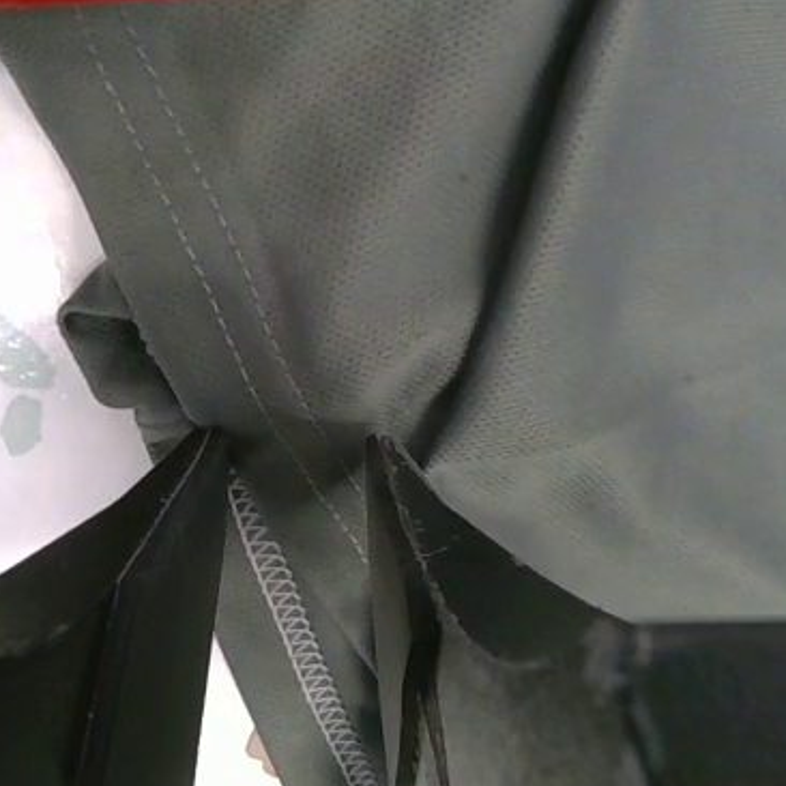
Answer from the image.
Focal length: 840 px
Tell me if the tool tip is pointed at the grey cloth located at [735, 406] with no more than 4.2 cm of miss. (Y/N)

N.

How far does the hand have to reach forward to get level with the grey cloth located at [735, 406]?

About 1.7 cm.

